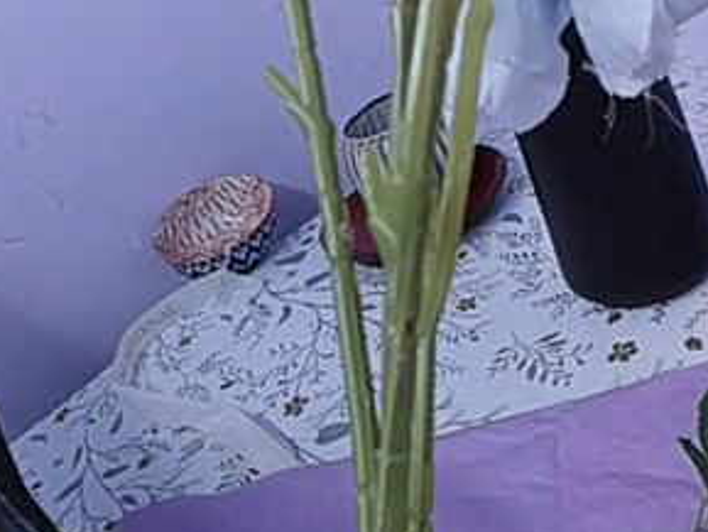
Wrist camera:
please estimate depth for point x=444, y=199 93 mm.
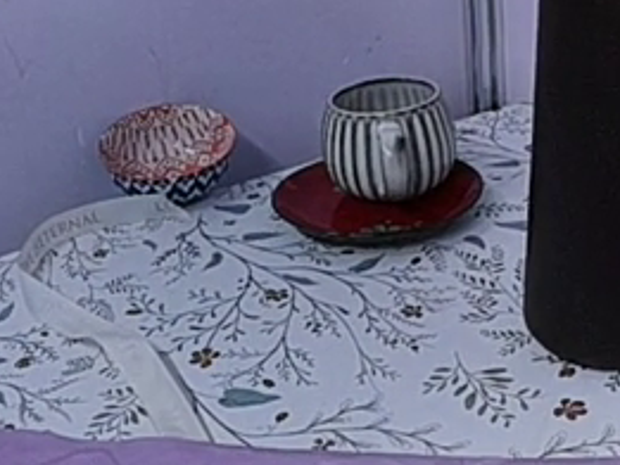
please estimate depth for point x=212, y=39 712 mm.
